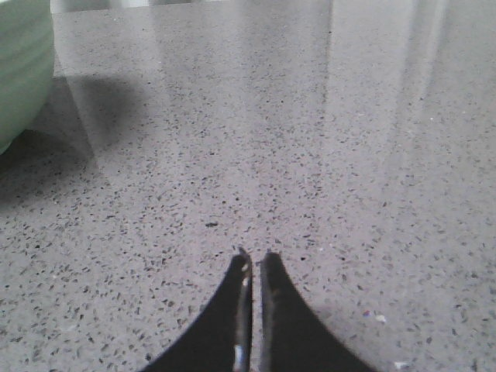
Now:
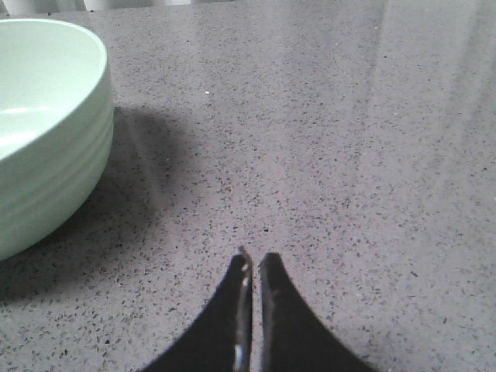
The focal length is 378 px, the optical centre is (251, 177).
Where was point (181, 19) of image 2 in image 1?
[138, 16]
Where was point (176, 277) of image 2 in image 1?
[116, 191]
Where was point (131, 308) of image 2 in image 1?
[66, 217]
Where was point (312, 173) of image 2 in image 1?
[259, 111]
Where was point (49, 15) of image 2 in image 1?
hidden
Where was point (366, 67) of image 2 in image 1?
[312, 40]
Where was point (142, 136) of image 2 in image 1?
[90, 94]
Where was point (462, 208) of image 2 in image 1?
[400, 126]
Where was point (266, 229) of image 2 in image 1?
[211, 152]
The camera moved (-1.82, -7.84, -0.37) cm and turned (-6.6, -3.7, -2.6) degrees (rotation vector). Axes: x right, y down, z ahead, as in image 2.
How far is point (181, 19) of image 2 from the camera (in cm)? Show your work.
Match in image 1: (138, 16)
Lens distortion: small
Without the rotation = (138, 16) rotated by (6.6, 3.7, 2.6) degrees = (167, -40)
Shift in y = -40 - 19 = -59 px
Pixels from centre = -40 - 177 = -217 px
Depth = (focal length * move down - pixels from centre * move ahead) / shift = (378 * (-7.84) - (-217) * (-0.37)) / (-59) = (-2963.52 - 80.29) / (-59) = -3043.81 / (-59) = 51.6 cm
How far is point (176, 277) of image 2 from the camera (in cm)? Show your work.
Match in image 1: (116, 191)
Lens distortion: small
Without the rotation = (116, 191) rotated by (6.6, 3.7, 2.6) degrees = (143, 142)
Shift in y = 142 - 277 = -135 px
Pixels from centre = 142 - 177 = -35 px
Depth = (focal length * move down - pixels from centre * move ahead) / shift = (378 * (-7.84) - (-35) * (-0.37)) / (-135) = (-2963.52 - 12.95) / (-135) = -2976.47 / (-135) = 22.0 cm
